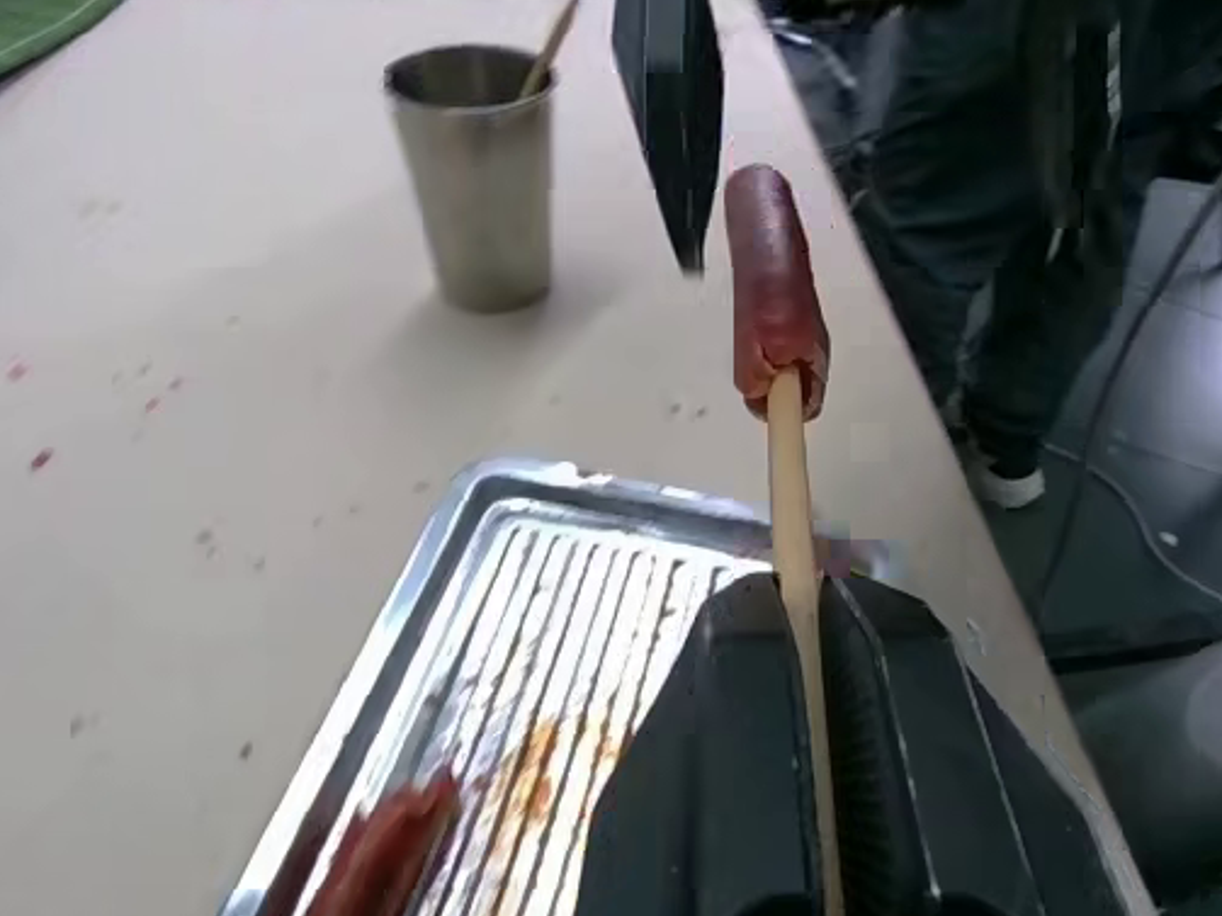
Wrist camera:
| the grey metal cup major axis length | 99mm. |
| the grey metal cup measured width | 50mm. |
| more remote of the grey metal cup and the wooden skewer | The grey metal cup. |
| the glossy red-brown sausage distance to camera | 133mm. |
